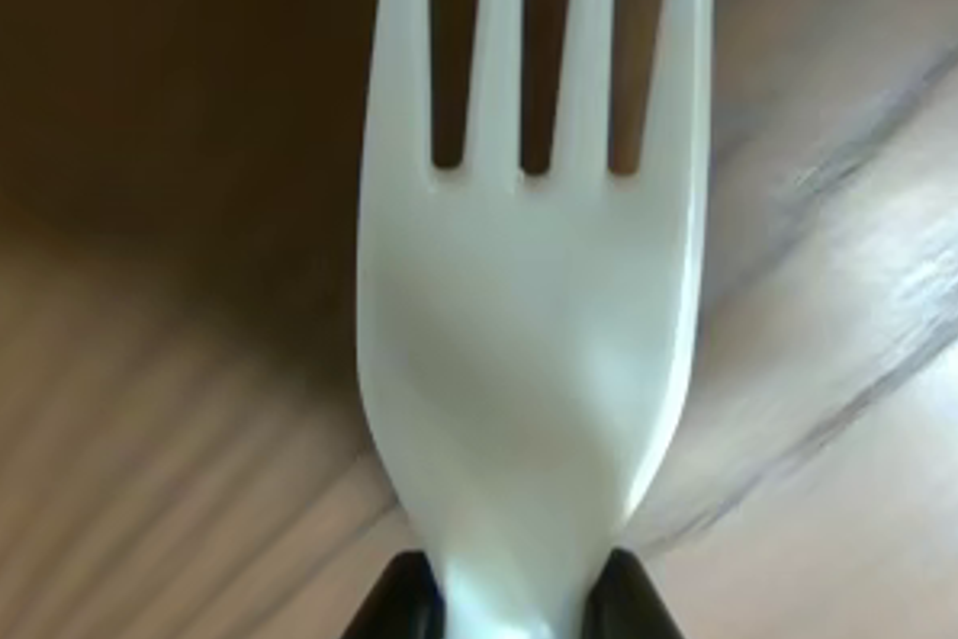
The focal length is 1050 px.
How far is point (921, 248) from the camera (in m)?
0.088
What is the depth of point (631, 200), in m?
0.083
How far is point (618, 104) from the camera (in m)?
0.080
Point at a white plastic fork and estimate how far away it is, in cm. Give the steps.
Pixel: (528, 271)
Edge pixels: (358, 335), (692, 347)
Apparent size = sqrt((692 - 358)^2 + (347 - 335)^2) = 334 px
Real size: about 2.8 cm
Distance = focal length * real size / apparent size = 1050 * 2.8 / 334 = 8.8 cm
